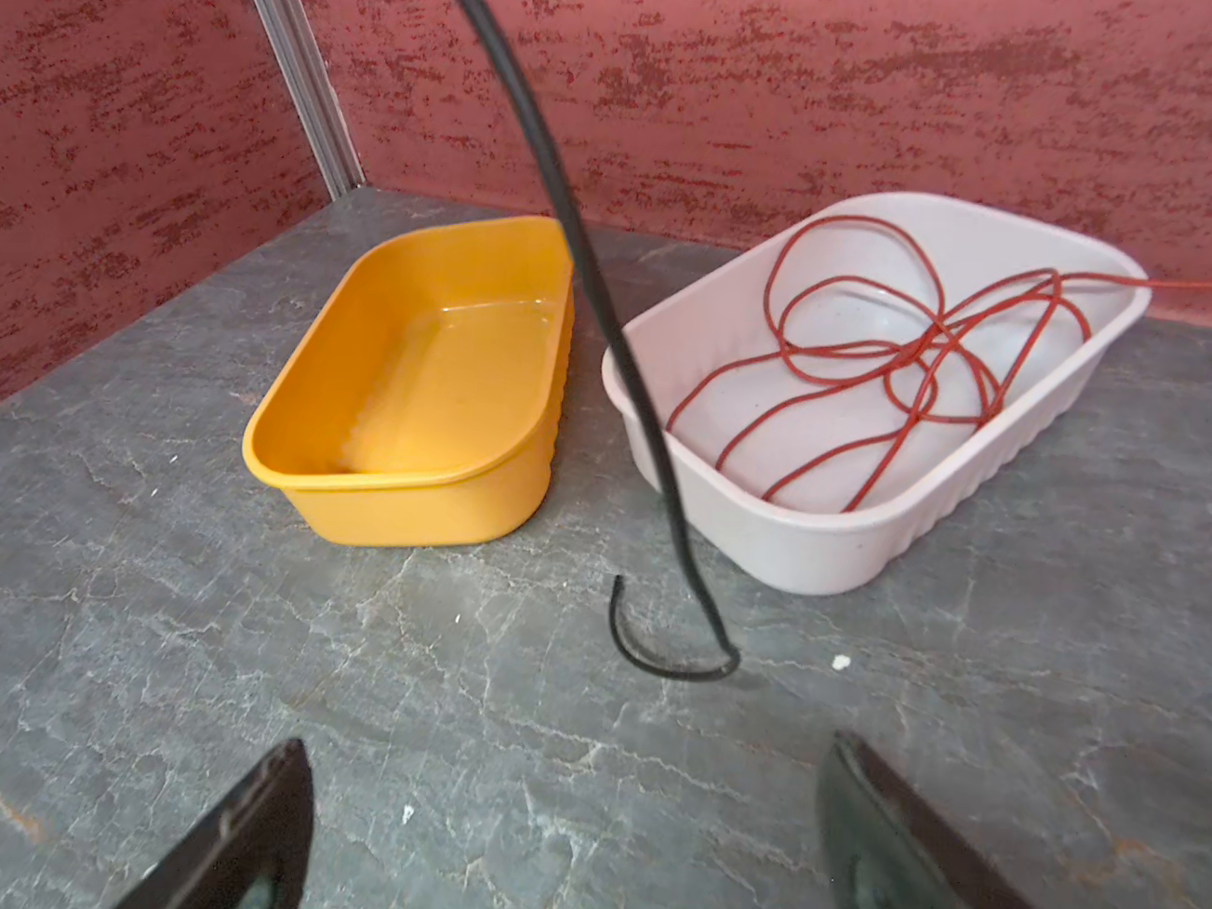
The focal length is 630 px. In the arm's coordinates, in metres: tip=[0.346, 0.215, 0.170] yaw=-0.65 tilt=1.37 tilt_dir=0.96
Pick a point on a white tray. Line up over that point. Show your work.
White tray: pixel (811, 547)
Going straight down, the gripper lands: below the image
Offset right in the image ≈ 0.082 m
Offset up in the image ≈ 0.117 m
Image right, in the arm's axes = (cos(yaw), sin(yaw)) = (cos(-0.65), sin(-0.65)) = (0.796, -0.605)
Image up, in the arm's axes = (-sin(yaw), cos(yaw)) = (0.605, 0.796)
Move = offset right * image right + offset up * image up = 0.082 * (0.796, -0.605) + 0.117 * (0.605, 0.796) = (0.136, 0.044) m
Goal = tip + move = (0.346, 0.215) + (0.136, 0.044) = (0.482, 0.259) m
Length of the move = sqrt(0.136^2 + 0.044^2) = 0.143 m
Lined up to begin with (within 0.02 m)? 0.143 >= 0.02, so no
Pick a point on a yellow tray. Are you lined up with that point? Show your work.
Yellow tray: pixel (402, 427)
Going straight down, the gripper lands: below the image
Offset right in the image ≈ -0.126 m
Offset up in the image ≈ 0.280 m
Image right, in the arm's axes = (cos(yaw), sin(yaw)) = (cos(-0.65), sin(-0.65)) = (0.796, -0.605)
Image up, in the arm's axes = (-sin(yaw), cos(yaw)) = (0.605, 0.796)
Move = offset right * image right + offset up * image up = -0.126 * (0.796, -0.605) + 0.280 * (0.605, 0.796) = (0.069, 0.299) m
Goal = tip + move = (0.346, 0.215) + (0.069, 0.299) = (0.415, 0.514) m
Length of the move = sqrt(0.069^2 + 0.299^2) = 0.307 m
Lined up (within 0.02 m)? 0.307 >= 0.02, so no
